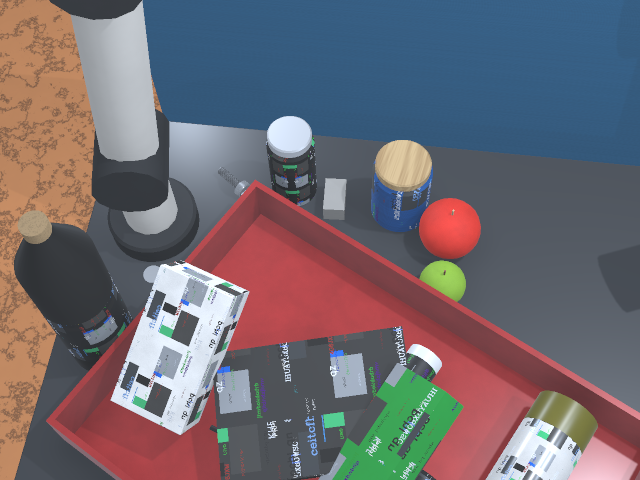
What depth would a depth sensor at the camera report for the jar at pixel (401, 185)? (Unit: m) Answer: ~1.15 metres
The bottle at pixel (70, 286) is how far from the camera? (Unit: m) Answer: ~0.96 metres
how far is it the bottle at pixel (70, 286) to the bolt at pixel (234, 181)
(Unit: m) Answer: ~0.37 metres
Find the distance between the bolt at pixel (234, 181) and the camera. (Unit: m) Answer: ~1.28 metres
At what distance from the camera does the surface at (299, 13) appear? (Unit: m) Answer: ~1.35 metres
If I'm looking through this camera, how far away is the surface at (225, 242)? (Unit: m) Answer: ~1.21 metres
How far back from the lens is the surface at (630, 399)? (Unit: m) Answer: ~1.13 metres
What's the camera's distance to the surface at (278, 300)? (Unit: m) Answer: ~1.20 metres
